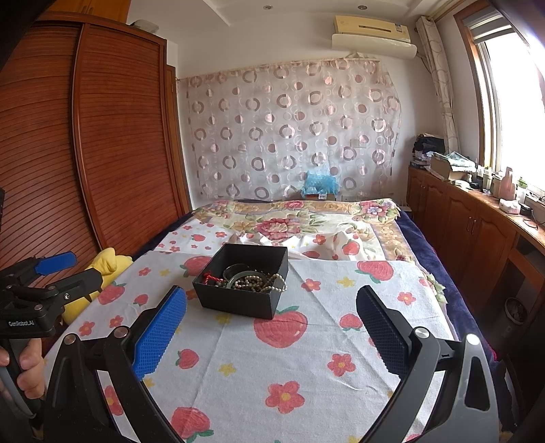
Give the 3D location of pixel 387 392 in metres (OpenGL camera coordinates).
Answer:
(0.136, -0.190, -0.161)

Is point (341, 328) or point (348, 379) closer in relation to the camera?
point (348, 379)

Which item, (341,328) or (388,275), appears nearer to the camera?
(341,328)

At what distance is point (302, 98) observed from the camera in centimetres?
174.4

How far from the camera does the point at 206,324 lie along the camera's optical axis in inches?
11.55

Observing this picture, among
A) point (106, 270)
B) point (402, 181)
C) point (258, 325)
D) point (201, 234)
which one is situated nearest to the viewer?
point (258, 325)

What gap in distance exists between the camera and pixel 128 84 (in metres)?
0.75

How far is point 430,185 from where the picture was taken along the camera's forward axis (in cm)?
140.9

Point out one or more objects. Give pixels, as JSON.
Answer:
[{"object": "beads", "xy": [259, 283]}]

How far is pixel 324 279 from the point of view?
0.37 m

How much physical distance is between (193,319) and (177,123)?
2.34 meters

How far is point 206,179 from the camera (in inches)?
89.31

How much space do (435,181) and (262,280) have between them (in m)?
1.75

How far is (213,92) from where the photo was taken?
1.83 meters

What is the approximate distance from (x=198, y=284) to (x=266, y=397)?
0.19 metres

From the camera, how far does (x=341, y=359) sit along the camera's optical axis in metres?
0.22

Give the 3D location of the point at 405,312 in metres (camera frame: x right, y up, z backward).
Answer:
(0.212, -0.131, -0.265)

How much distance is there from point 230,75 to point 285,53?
0.62 m
